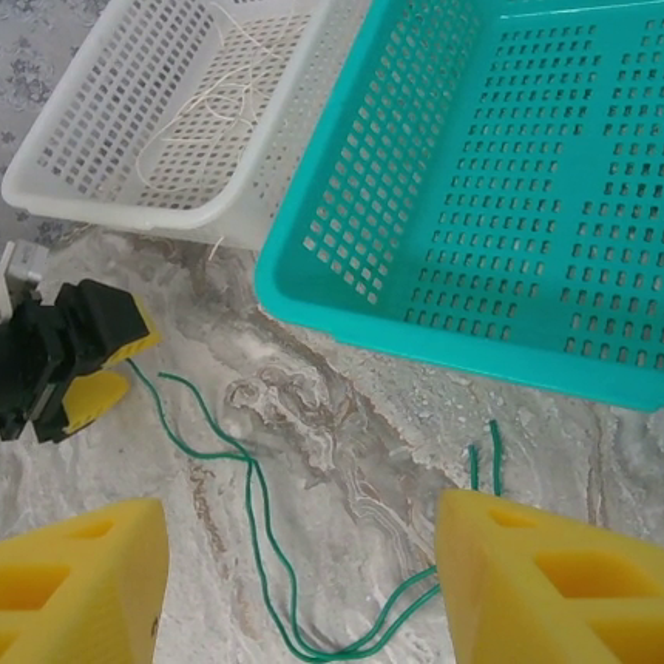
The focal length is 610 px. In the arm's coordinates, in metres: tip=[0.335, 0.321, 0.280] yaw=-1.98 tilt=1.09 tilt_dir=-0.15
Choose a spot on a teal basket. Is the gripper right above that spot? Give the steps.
Teal basket: at (536, 196)
Where the gripper would land: (540, 632)
Offset right in the picture ~ 0.054 m
Offset up in the picture ~ 0.244 m
Picture right, in the arm's axes = (cos(yaw), sin(yaw)) = (cos(-1.98), sin(-1.98)) = (-0.398, -0.917)
Picture up, in the arm's axes = (-sin(yaw), cos(yaw)) = (0.917, -0.398)
Move = offset right * picture right + offset up * picture up = 0.054 * (-0.398, -0.917) + 0.244 * (0.917, -0.398) = (0.202, -0.147) m
Target = tip + move = (0.335, 0.321) + (0.202, -0.147) = (0.537, 0.174) m
Length of the move = sqrt(0.202**2 + (-0.147)**2) = 0.250 m
Lined up (within 0.02 m)? 0.250 >= 0.02, so no
